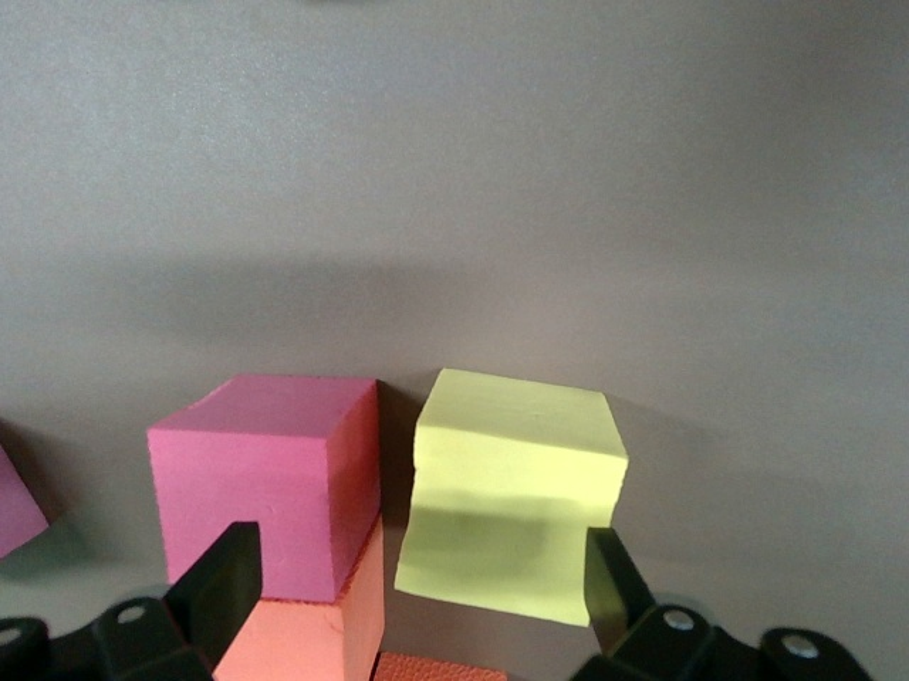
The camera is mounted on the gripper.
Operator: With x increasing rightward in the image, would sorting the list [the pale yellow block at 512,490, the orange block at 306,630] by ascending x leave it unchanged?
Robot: No
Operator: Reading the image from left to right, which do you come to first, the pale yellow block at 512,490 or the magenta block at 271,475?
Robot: The magenta block
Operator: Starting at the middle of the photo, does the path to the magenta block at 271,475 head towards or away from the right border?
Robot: Away from
